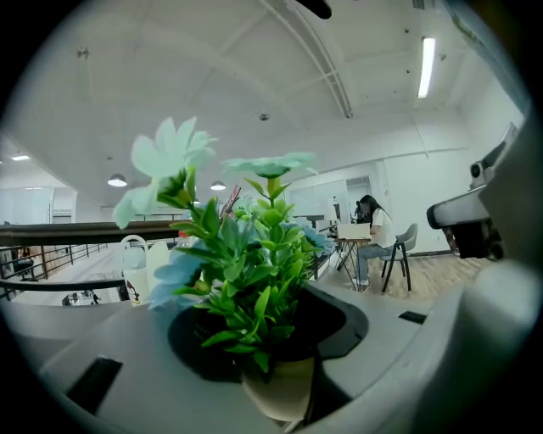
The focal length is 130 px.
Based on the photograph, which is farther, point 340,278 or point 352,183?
point 352,183

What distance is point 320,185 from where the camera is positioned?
4835 mm

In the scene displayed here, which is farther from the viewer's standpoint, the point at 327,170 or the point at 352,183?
the point at 352,183

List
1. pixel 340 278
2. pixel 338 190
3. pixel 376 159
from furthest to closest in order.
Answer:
pixel 338 190 → pixel 376 159 → pixel 340 278

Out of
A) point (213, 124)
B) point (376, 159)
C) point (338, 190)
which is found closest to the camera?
point (376, 159)

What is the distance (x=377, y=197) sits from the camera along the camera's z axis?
11.539ft

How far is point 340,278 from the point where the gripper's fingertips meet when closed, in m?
1.483

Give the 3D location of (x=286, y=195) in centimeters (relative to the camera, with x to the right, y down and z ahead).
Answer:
(69.4, -99.4, 579.8)

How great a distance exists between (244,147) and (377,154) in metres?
3.814

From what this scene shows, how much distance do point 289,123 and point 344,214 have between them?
357.8 centimetres

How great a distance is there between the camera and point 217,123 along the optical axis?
2.727 meters

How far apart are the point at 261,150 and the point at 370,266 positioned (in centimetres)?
445.6

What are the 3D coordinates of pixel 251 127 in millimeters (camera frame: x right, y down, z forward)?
(-539, -2466, 3089)

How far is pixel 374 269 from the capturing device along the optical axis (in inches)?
71.05

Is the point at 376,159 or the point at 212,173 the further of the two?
the point at 212,173

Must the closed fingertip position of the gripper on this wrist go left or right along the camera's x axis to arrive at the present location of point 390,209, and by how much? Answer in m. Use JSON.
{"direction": "right", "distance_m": 2.697}

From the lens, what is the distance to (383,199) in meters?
3.110

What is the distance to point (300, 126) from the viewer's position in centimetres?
300.7

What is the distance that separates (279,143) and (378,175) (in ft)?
10.708

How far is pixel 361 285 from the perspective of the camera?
1.400 meters

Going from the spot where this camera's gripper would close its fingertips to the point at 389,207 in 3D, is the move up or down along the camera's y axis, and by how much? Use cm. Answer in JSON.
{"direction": "up", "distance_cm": 27.8}

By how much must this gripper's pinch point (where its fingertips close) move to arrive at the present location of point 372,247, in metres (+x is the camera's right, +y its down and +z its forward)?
(1.308, 0.338, 1.274)

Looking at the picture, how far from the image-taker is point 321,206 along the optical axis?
4872 mm

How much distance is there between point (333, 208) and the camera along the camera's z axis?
1446mm

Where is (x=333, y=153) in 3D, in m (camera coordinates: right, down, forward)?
(1.517, -1.577, 2.783)

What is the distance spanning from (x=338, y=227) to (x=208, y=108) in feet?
11.374

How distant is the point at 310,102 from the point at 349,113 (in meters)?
0.929
